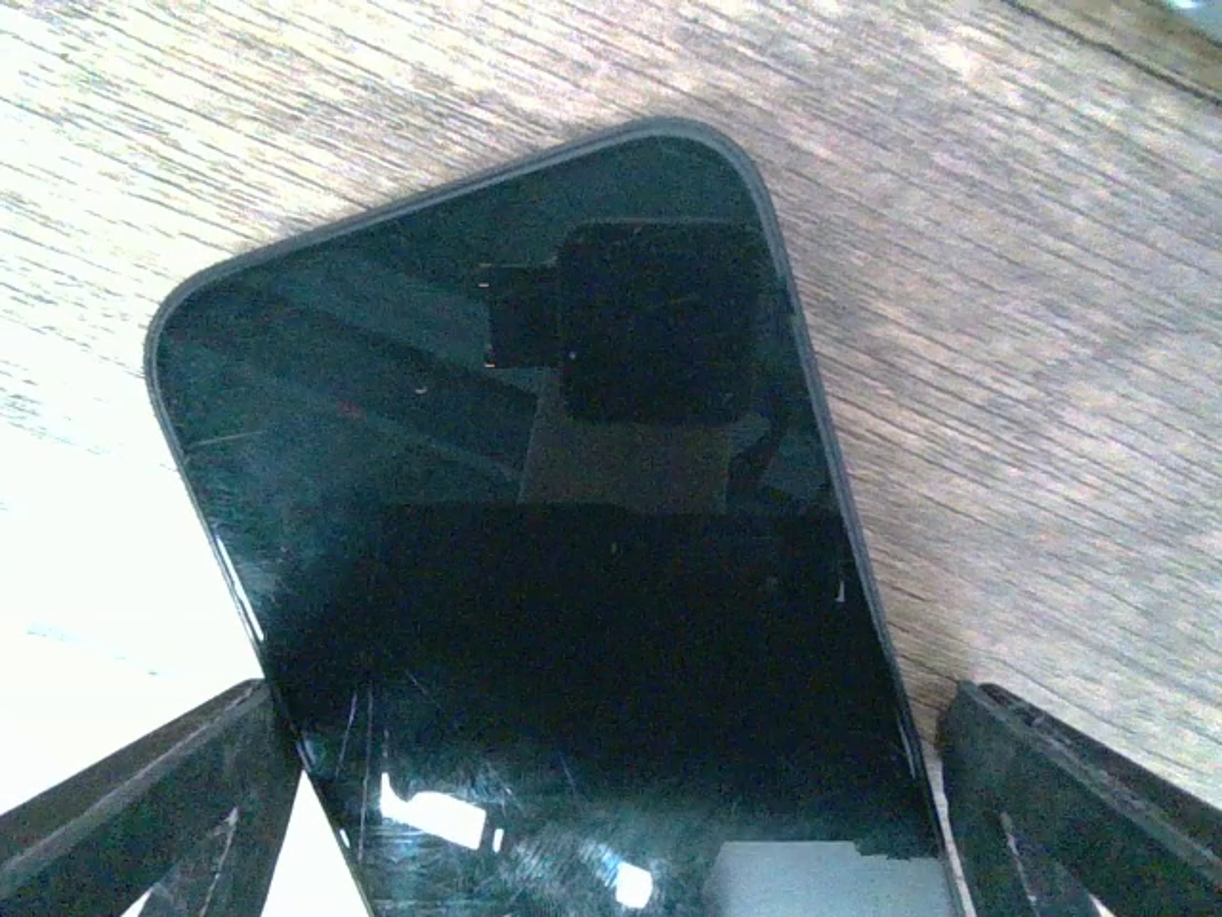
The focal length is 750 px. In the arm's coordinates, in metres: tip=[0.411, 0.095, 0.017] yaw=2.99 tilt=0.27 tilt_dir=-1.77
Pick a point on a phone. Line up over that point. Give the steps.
Phone: pixel (499, 425)
Where the gripper would land: (619, 727)
Error right in the image ≈ -0.014 m
Error up in the image ≈ 0.039 m
Image right, in the arm's axes = (cos(yaw), sin(yaw)) = (cos(2.99), sin(2.99)) = (-0.989, 0.151)
Image up, in the arm's axes = (-sin(yaw), cos(yaw)) = (-0.151, -0.989)
Move = error right × image right + error up × image up = -0.014 × (-0.989, 0.151) + 0.039 × (-0.151, -0.989) = (0.008, -0.041) m
Goal = tip + move = (0.411, 0.095) + (0.008, -0.041) = (0.419, 0.054) m
Length of the move = √(0.008² + (-0.041)²) = 0.042 m
Already lined up (within 0.02 m)? 0.042 ≥ 0.02, so no
